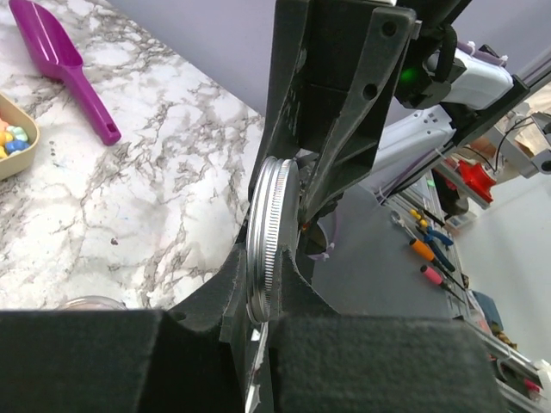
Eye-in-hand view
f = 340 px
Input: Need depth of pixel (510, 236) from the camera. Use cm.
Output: 253.6
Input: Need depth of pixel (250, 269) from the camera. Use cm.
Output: 11.2
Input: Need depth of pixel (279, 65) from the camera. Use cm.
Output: 20.6
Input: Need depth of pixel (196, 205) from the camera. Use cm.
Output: 50.6
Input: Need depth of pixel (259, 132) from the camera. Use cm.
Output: 71.4
